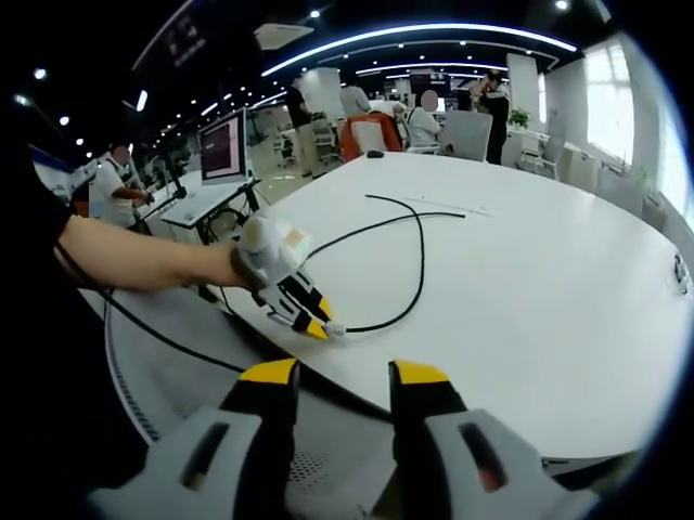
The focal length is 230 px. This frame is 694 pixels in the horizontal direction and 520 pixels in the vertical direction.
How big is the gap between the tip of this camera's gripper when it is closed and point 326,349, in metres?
0.226

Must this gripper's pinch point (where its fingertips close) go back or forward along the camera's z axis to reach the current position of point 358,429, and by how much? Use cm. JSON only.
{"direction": "forward", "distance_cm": 10.6}

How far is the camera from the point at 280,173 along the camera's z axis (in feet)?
13.031

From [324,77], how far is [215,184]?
4760 mm

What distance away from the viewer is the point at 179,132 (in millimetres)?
3606

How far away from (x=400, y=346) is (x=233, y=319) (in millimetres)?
339

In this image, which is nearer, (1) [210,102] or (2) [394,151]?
(2) [394,151]

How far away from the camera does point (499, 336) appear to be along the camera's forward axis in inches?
11.39

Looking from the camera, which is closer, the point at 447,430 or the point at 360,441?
the point at 447,430

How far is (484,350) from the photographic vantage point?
28.0 cm

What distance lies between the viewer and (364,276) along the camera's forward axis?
0.449 m

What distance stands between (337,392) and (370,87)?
15.614 feet

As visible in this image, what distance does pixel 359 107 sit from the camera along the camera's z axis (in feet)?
8.618

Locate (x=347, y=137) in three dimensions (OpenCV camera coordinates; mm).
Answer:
(4, -1373, 2247)

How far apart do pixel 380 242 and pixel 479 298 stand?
26.2cm

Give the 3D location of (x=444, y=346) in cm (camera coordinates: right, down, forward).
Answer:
(14.5, 12.6, 30.4)

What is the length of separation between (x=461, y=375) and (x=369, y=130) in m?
2.451

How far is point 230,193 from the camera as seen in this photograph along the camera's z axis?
60.0 cm

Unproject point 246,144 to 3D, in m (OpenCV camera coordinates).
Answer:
(-0.311, -0.364, 0.592)

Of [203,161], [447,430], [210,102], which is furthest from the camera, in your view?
[210,102]

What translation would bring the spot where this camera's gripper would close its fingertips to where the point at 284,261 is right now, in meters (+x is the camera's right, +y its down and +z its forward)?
(-0.067, -0.062, 0.098)

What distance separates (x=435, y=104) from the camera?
2.158 meters

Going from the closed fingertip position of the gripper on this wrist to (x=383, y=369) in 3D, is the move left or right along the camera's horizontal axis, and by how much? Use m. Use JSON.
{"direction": "right", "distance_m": 0.047}

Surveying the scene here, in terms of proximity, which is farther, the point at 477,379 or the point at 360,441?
the point at 477,379

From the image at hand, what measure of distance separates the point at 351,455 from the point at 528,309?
1.205 ft

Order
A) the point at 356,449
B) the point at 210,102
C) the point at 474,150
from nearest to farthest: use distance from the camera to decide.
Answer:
the point at 356,449
the point at 474,150
the point at 210,102

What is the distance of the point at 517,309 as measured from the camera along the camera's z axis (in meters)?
0.315
